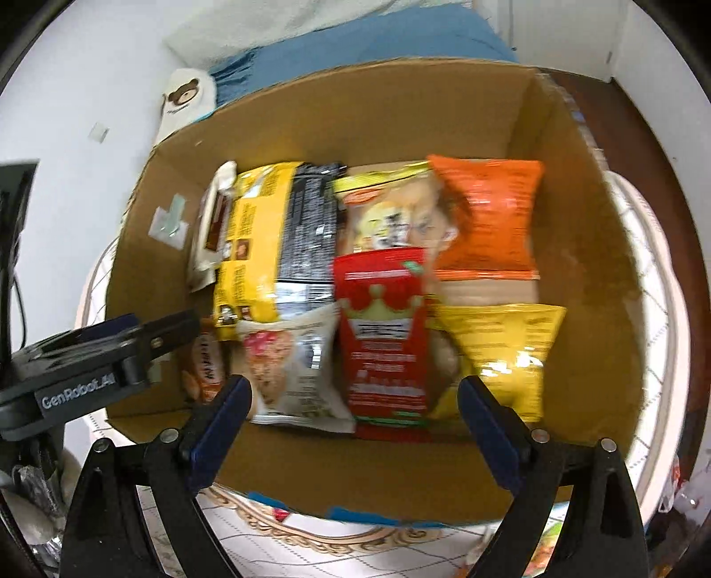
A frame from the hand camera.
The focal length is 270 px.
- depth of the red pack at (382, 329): 16.5 cm
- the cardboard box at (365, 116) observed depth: 16.6 cm
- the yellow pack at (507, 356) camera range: 14.2 cm
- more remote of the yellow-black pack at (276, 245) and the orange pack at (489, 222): the yellow-black pack
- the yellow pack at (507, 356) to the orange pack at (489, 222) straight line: 8.1 cm
